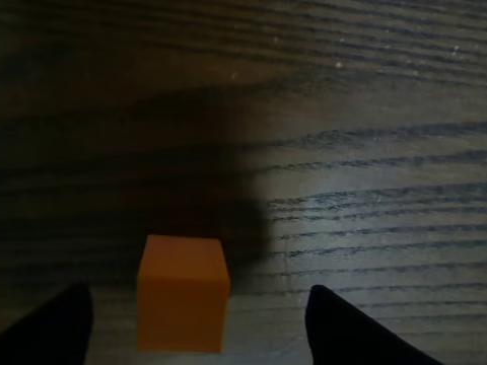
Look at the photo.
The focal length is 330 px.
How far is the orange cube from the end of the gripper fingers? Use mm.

11 millimeters

